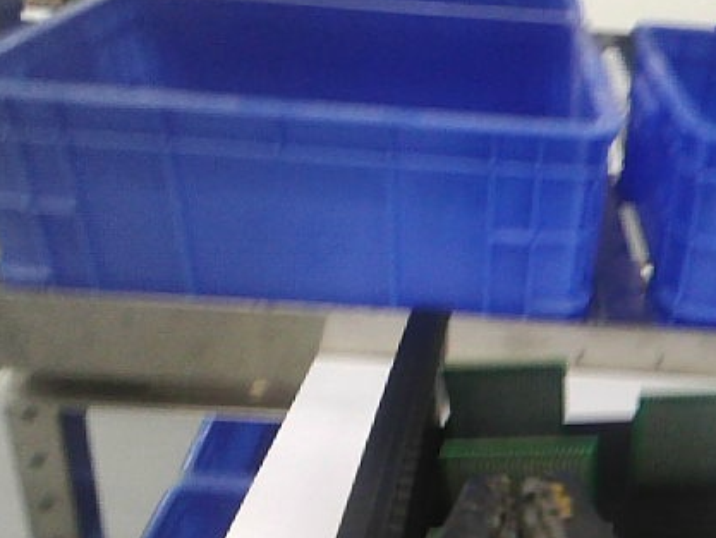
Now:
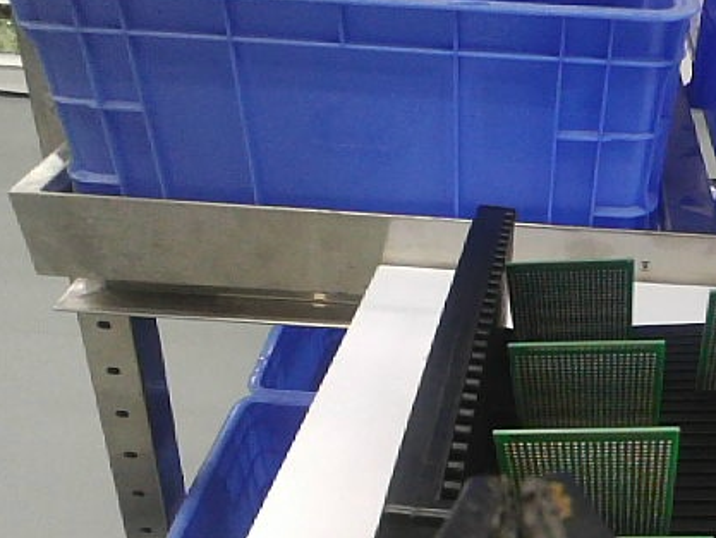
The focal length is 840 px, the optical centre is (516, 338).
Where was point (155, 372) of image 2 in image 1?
[82, 466]
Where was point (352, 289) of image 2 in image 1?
[288, 379]
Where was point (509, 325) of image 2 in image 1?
[443, 423]
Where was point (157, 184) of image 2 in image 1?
[87, 279]
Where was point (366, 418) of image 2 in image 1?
[298, 519]
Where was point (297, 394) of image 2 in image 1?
[233, 481]
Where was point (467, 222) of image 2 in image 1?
[403, 321]
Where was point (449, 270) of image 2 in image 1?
[384, 364]
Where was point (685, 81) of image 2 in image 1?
[615, 181]
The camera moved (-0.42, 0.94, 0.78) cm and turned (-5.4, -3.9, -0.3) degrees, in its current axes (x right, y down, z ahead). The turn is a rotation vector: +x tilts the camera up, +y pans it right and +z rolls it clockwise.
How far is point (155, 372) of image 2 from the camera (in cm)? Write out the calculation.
In image 1: (82, 466)
Lens distortion: small
Without the rotation = (82, 466) rotated by (5.4, 3.9, 0.3) degrees = (155, 381)
Shift in y = 381 - 372 = 9 px, too small to triangulate
Depth ≈ 83.3 cm
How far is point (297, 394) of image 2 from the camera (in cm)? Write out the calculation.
In image 1: (233, 481)
Lens distortion: small
Without the rotation = (233, 481) rotated by (5.4, 3.9, 0.3) degrees = (298, 397)
Shift in y = 397 - 394 = 3 px, too small to triangulate
Depth ≈ 101.4 cm
